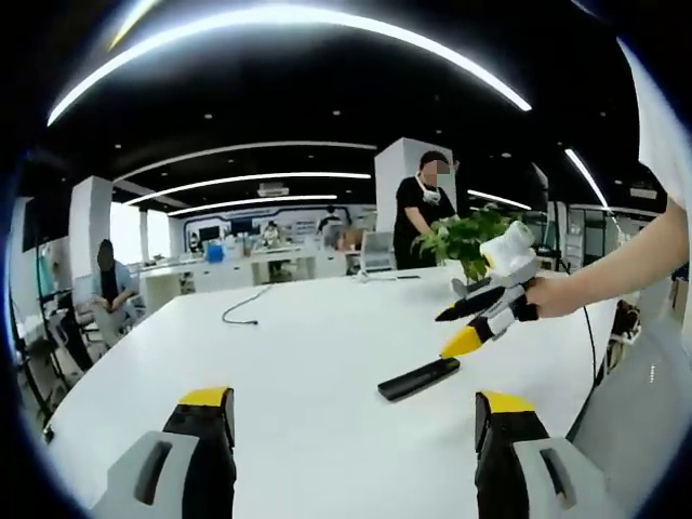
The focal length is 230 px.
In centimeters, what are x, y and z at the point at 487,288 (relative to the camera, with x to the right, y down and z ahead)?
(19.7, 1.3, 30.9)

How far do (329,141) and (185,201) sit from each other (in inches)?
157.10

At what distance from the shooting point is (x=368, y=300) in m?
0.789

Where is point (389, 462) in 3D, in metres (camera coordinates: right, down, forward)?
(0.034, 0.195, 0.185)

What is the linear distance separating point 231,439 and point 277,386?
0.930ft

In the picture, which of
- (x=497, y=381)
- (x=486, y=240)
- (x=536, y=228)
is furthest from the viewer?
(x=536, y=228)

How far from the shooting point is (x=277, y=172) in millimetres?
4067

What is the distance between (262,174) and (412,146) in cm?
297.0

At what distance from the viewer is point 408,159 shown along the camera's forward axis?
2994 millimetres

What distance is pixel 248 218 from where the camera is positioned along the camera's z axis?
4766mm

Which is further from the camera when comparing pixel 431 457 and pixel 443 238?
pixel 443 238

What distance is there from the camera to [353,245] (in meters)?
3.172

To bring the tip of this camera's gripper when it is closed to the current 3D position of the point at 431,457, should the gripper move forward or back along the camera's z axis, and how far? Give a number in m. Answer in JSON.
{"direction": "forward", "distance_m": 0.058}

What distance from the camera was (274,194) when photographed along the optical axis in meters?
4.656

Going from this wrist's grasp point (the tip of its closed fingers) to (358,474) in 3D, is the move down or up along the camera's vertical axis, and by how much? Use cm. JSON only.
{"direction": "down", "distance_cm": 14.8}

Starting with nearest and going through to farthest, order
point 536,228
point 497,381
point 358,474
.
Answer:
1. point 358,474
2. point 497,381
3. point 536,228

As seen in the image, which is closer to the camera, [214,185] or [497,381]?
[497,381]

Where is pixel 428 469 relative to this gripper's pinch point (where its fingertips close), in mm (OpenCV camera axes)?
(76, 146, 42)

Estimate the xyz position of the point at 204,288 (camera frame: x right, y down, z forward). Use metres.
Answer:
(-1.805, 0.103, 2.263)

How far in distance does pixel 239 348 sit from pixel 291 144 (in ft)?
11.798

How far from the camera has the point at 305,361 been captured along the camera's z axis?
1.325 ft

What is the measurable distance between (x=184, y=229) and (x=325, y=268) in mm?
4450

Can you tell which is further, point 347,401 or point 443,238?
point 443,238

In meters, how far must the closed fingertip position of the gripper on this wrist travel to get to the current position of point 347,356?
0.315

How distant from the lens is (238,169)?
369.6cm

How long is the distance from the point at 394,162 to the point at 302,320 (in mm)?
3352

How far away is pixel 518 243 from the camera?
0.766 ft
